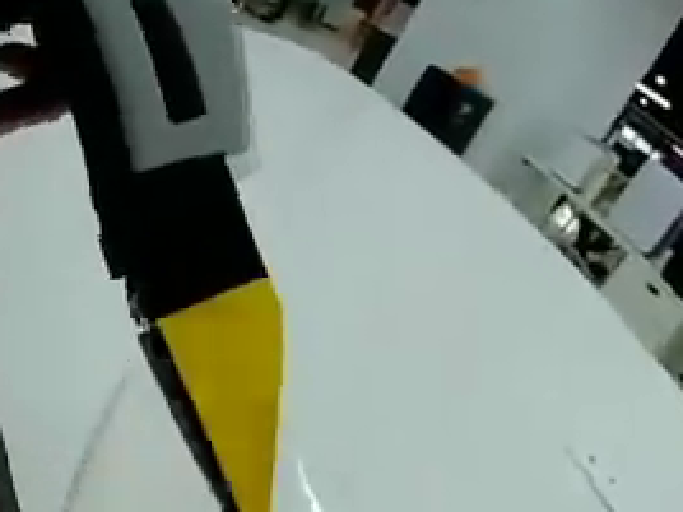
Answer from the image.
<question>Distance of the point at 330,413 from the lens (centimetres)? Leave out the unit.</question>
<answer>36.1</answer>
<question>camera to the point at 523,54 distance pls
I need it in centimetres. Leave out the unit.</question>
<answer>240.2</answer>
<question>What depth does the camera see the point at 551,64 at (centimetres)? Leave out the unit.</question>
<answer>242.9</answer>
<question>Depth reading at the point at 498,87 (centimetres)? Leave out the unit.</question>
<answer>248.2</answer>
